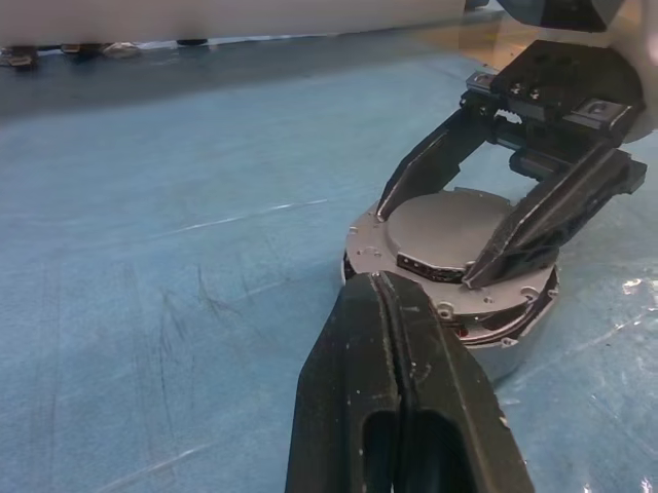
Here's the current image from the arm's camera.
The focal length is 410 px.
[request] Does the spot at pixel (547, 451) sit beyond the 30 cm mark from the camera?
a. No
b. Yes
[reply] a. No
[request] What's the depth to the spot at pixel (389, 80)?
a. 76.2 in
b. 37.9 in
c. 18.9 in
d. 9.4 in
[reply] c. 18.9 in
